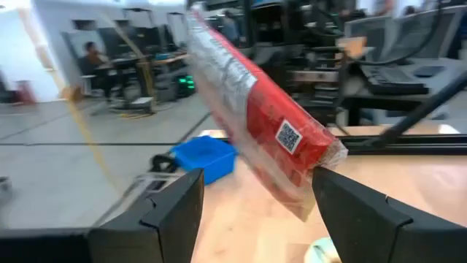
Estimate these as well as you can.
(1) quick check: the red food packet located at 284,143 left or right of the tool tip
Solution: right
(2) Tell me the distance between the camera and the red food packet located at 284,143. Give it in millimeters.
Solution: approximately 119 millimeters
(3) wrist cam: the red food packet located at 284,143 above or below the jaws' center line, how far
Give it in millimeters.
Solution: up by 10 millimeters
